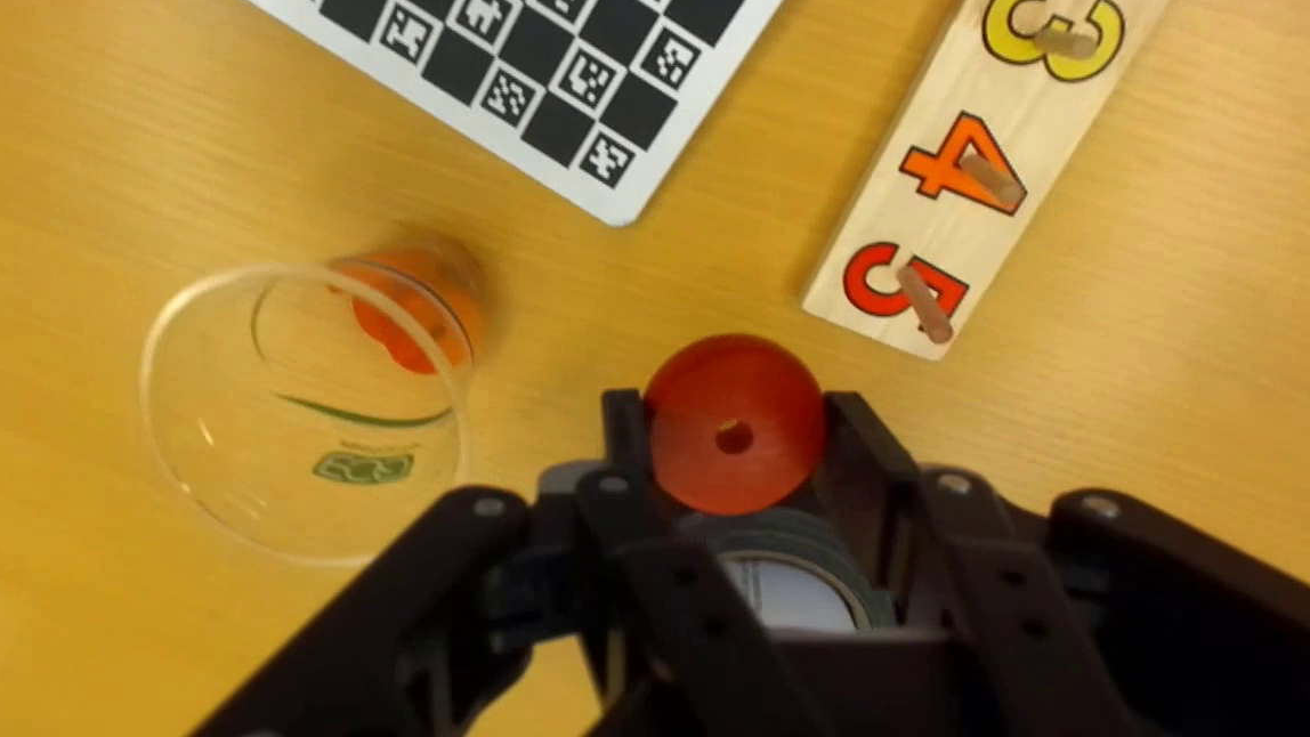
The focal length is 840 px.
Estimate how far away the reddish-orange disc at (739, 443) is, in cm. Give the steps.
Real size ≈ 3.3 cm
Edge pixels: (725, 336), (748, 512)
Size in the image = √((748 - 725)² + (512 - 336)²) = 177 px
Depth = focal length · real size / size in the image = 840 · 3.3 / 177 = 15.7 cm
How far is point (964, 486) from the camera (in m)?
0.126
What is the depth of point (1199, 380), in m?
0.300
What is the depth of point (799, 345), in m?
0.315
